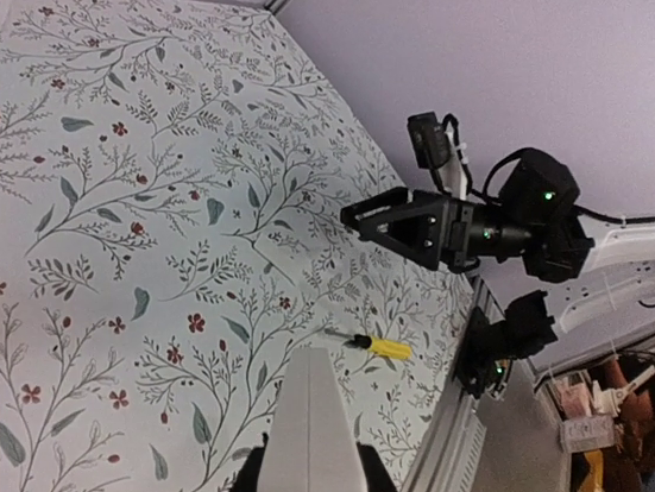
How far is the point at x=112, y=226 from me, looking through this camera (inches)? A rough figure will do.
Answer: I'd say 12 in.
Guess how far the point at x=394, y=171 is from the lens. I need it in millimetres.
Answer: That's 747 mm.
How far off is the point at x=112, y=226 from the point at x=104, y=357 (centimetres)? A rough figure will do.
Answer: The distance is about 11 cm.
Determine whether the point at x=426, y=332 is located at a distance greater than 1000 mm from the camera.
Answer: No
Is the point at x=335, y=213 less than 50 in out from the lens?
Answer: Yes
